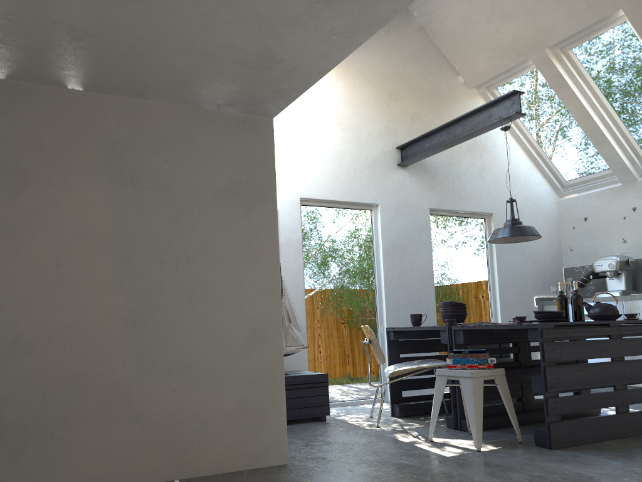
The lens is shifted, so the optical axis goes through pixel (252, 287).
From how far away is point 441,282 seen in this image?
6.31 m

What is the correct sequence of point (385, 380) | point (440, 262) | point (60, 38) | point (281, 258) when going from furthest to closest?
point (440, 262) → point (385, 380) → point (281, 258) → point (60, 38)

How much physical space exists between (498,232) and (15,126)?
383 centimetres

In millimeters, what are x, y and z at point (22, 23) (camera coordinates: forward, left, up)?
(2320, 966, 1117)

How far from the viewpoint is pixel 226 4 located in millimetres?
2229

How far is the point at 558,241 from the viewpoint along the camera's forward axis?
278 inches

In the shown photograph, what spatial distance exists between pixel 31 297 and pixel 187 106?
4.63 ft

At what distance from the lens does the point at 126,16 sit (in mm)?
2288

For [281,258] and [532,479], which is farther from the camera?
[281,258]

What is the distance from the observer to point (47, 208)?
2.85 m

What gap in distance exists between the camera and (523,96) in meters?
6.52

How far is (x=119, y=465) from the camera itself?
2.89 metres

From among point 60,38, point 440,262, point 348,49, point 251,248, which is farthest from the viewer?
point 440,262

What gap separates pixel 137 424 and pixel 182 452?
0.30m

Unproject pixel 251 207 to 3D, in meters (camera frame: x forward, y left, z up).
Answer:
(3.33, 0.00, 0.49)

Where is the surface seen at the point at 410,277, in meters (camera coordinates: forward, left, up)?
(6.04, -1.73, 0.12)

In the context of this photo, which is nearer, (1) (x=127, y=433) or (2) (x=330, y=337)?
(1) (x=127, y=433)

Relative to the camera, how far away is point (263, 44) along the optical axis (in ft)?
8.36

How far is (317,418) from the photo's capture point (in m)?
4.80

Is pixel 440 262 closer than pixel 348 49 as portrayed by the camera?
No

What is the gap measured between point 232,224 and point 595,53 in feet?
15.8

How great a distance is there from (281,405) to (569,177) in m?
5.73

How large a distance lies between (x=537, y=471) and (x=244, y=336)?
175cm
